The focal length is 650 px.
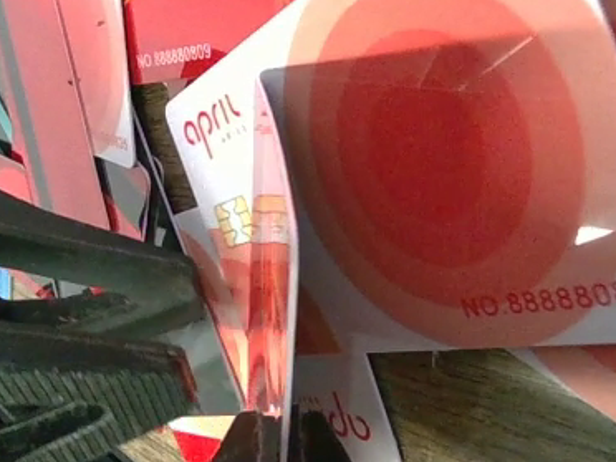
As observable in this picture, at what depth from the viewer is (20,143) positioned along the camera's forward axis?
19.9 centimetres

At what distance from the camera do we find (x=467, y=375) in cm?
9.3

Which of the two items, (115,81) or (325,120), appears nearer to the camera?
(325,120)

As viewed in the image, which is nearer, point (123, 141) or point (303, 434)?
point (303, 434)

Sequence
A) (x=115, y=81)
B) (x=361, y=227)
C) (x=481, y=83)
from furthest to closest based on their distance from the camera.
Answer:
(x=115, y=81) > (x=361, y=227) > (x=481, y=83)

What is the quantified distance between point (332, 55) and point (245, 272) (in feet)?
0.159

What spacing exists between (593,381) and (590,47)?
0.126ft

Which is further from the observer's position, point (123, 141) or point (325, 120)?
point (123, 141)

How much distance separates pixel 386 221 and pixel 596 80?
0.034 metres

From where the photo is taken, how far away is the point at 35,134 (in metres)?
0.185

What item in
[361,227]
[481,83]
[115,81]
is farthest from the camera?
[115,81]

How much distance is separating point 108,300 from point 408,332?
74 mm

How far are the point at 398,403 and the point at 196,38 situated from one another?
72 millimetres

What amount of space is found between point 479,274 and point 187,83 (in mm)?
68

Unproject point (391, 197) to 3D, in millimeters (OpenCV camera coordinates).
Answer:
(11, -5, 90)

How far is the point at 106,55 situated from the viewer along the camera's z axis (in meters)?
0.140

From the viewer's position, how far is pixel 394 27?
3.22 inches

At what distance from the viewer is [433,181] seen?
3.33 inches

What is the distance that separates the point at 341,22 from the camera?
3.46 inches

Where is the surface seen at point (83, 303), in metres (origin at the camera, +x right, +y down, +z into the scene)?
(-0.051, 0.016, 0.144)

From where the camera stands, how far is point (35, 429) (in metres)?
0.122

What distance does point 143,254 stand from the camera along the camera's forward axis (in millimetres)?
126

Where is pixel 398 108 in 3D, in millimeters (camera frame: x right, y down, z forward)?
(12, -16, 85)
